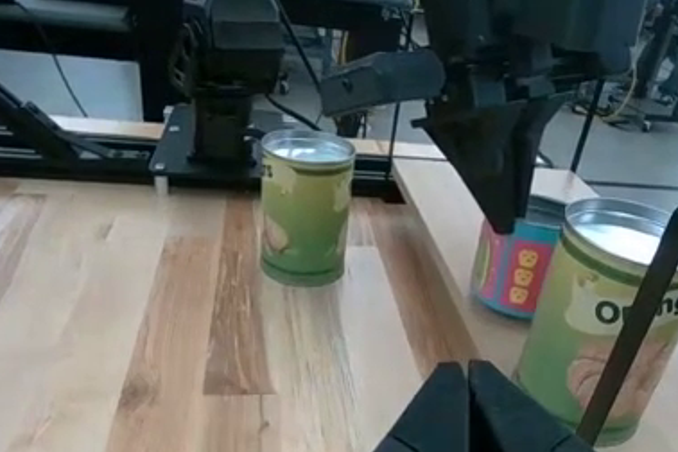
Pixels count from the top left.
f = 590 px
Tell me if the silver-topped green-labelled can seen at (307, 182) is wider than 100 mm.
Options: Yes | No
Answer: No
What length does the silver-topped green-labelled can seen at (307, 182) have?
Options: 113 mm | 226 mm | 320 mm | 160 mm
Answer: 113 mm
